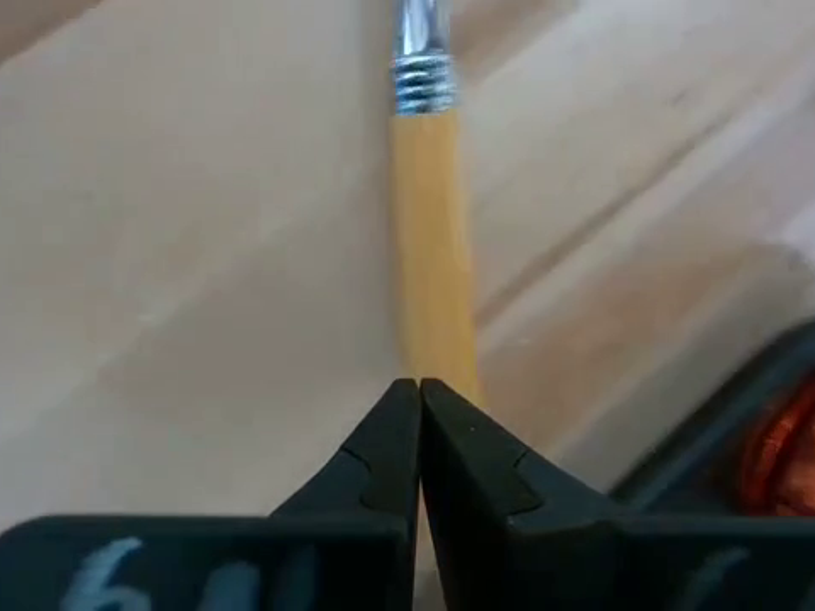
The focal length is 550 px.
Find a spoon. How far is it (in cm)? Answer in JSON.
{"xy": [432, 238], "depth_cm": 10.8}
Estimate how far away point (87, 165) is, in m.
0.084
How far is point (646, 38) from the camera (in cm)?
11.8
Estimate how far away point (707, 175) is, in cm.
13.8
